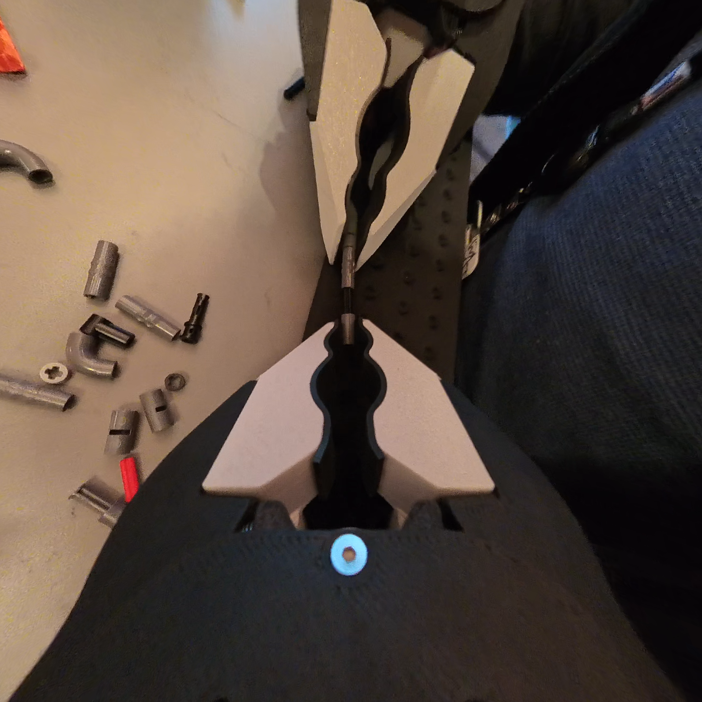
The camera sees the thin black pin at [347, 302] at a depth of 14.7 cm.
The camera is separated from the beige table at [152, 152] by 14.2 cm.
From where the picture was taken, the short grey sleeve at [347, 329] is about 13.4 cm away.
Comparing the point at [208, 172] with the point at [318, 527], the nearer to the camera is the point at [318, 527].
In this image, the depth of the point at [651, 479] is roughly 11.9 cm.
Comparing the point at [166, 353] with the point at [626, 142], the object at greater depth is the point at [626, 142].
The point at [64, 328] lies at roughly 11.3 cm from the camera.
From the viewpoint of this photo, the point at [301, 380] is 9.3 cm away.
